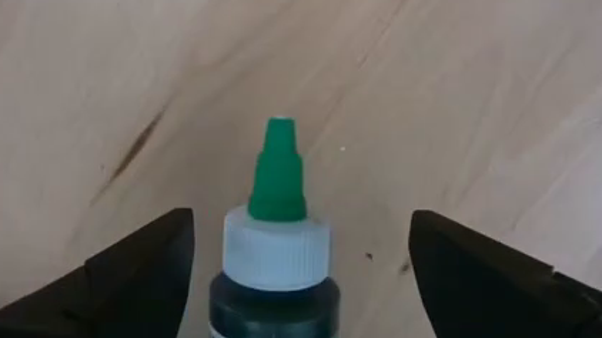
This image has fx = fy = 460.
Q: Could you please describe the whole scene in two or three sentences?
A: A dark bottle with a ribbed white collar and a pointed green tip is at the bottom of the view, partly cut off by the edge of the photo. The black fingers of a gripper are on either side of it. The background is pale, with a few dark marks and streaks.
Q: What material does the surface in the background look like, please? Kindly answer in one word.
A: Wood
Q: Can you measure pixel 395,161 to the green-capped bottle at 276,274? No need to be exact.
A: 6 centimetres
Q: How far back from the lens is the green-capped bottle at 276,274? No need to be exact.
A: 10 centimetres
